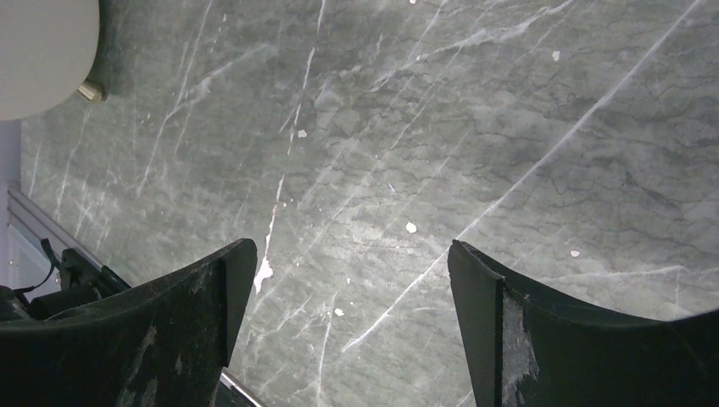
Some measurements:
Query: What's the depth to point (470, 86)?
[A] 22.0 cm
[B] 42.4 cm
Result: A
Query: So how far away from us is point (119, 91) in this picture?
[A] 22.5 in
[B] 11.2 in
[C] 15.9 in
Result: C
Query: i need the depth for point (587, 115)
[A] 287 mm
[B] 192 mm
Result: B
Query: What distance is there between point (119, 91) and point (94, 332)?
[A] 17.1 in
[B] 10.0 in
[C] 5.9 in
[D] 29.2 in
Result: A
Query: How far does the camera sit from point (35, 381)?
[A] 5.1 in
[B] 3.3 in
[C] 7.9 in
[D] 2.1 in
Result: D
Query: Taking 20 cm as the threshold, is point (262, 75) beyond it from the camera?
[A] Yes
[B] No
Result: A
